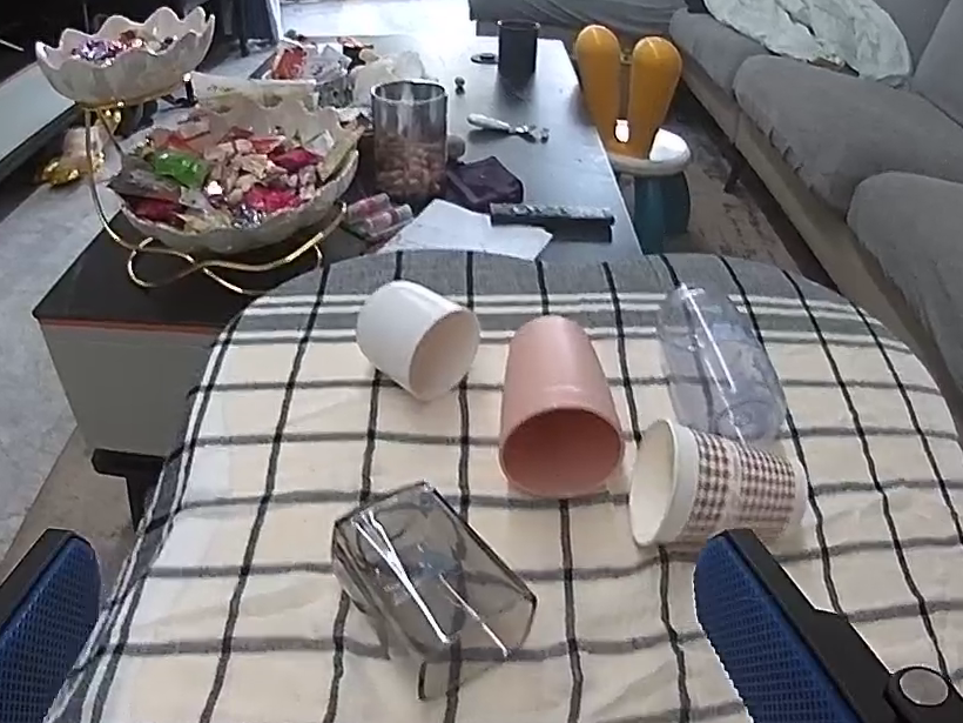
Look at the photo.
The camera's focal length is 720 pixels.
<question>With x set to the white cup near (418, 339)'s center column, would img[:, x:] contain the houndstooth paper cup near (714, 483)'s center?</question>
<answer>yes</answer>
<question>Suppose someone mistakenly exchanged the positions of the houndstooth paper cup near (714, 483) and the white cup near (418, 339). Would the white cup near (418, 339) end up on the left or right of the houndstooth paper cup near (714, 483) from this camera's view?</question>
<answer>right</answer>
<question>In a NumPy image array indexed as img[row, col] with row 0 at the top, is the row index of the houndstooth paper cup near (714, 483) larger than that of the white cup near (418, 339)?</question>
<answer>yes</answer>
